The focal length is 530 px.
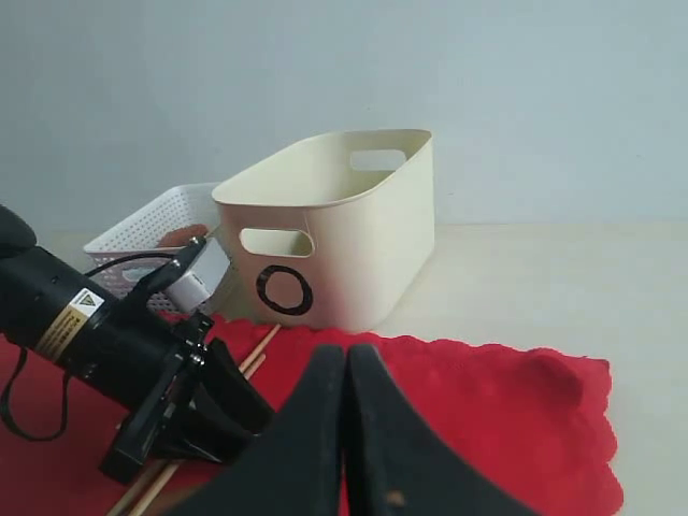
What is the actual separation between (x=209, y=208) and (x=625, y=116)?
19.88 inches

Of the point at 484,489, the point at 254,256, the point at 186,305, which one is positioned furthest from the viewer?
the point at 254,256

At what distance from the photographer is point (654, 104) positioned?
0.57 metres

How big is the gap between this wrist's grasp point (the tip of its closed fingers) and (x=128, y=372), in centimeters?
22.9

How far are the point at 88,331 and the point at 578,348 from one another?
36.9 centimetres

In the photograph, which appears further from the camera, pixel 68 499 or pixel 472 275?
pixel 472 275

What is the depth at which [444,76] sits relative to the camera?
1.988ft

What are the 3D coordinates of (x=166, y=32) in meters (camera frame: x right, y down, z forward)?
(-0.219, -0.255, 0.664)

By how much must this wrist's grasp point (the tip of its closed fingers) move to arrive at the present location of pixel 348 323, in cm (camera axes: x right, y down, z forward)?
(0.6, 4.5, 35.9)

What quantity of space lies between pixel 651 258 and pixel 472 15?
31.6cm

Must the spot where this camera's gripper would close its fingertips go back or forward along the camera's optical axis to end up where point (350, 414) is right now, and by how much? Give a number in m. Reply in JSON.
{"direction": "back", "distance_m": 0.025}

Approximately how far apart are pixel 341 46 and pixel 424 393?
0.41 meters

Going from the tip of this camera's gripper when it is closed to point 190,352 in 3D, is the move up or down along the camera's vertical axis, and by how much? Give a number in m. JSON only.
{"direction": "down", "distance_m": 0.038}

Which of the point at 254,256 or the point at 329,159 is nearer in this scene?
the point at 254,256

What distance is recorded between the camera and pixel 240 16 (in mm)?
630

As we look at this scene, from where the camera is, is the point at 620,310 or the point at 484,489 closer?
the point at 484,489

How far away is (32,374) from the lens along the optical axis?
49.0 cm

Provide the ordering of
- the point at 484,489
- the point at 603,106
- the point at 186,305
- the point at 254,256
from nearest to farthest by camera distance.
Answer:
the point at 484,489 < the point at 186,305 < the point at 254,256 < the point at 603,106

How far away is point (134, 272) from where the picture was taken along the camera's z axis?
0.54 m

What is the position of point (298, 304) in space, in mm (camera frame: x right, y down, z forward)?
(-40, 61, 479)

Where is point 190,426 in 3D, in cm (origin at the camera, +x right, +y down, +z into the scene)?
(-9.3, 11.5, 32.6)

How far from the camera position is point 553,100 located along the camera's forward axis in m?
0.59

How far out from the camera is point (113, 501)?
0.35 m

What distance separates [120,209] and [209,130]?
0.21 m

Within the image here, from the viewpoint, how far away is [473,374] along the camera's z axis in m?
0.39

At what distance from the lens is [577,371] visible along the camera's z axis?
367 millimetres

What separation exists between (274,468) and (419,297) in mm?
482
